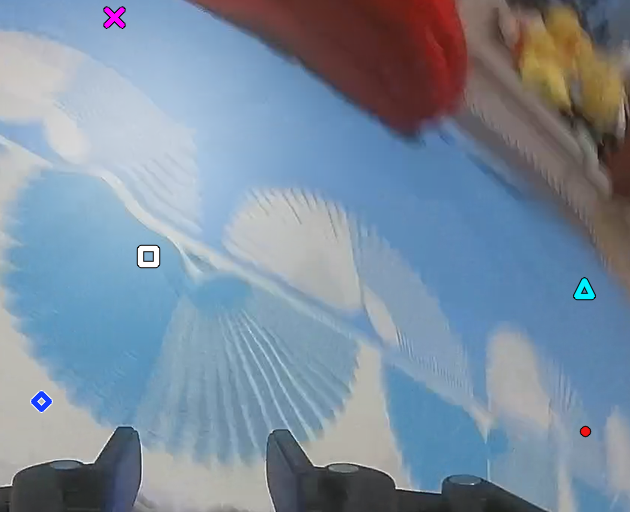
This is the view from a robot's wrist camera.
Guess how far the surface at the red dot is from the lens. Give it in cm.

61.0

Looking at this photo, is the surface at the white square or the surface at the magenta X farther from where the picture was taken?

surface at the magenta X

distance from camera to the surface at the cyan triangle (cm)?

96.7

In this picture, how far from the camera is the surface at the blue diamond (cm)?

21.0

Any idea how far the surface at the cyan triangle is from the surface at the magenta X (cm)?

89.4

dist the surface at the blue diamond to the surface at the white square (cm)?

11.5

